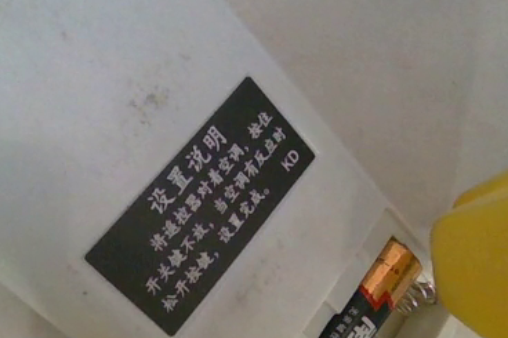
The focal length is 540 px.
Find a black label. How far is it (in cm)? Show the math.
Location: (200, 206)
Edge pixels: (164, 167), (247, 242)
Size in the image = √((247 - 164)² + (242 - 167)²) = 112 px
Actual size ≈ 1.7 cm
Depth = focal length × actual size / size in the image = 540 × 1.7 / 112 = 8.2 cm
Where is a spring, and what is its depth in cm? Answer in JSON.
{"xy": [421, 293], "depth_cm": 10.6}
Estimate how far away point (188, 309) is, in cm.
7.7
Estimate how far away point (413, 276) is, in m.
0.101
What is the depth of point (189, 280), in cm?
7.7
